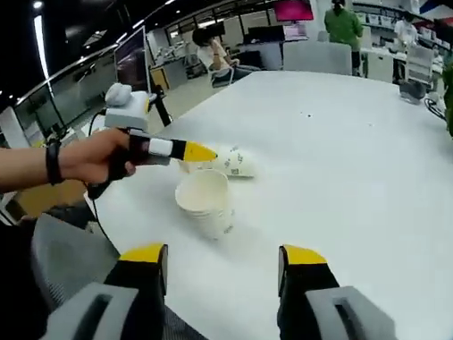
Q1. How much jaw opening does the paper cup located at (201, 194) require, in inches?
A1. 2.6 inches

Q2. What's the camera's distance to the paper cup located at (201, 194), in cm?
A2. 26.8 centimetres

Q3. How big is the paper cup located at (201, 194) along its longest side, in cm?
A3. 10.1 centimetres

